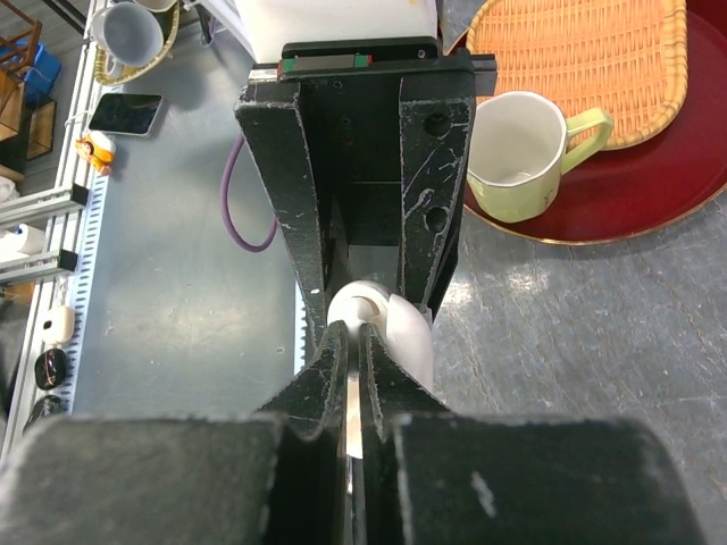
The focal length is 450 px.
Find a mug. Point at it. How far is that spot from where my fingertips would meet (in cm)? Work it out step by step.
Where the fingertips would meet: pixel (355, 335), depth ≈ 14.9 cm
Mug: pixel (524, 133), depth ≈ 36.7 cm
Ahead = object depth - fingertip depth = 36.7 - 14.9 = 21.8 cm
Right of the fingertips ≈ 13.7 cm
Down from the fingertips ≈ -13.7 cm
Distance = √(ahead² + right² + down²) = √(21.8² + 13.7² + (-13.7)²) = 29.2 cm
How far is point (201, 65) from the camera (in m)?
0.680
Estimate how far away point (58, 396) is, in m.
0.597
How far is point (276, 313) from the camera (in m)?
0.514
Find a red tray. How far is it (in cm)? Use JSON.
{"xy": [625, 193], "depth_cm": 40.9}
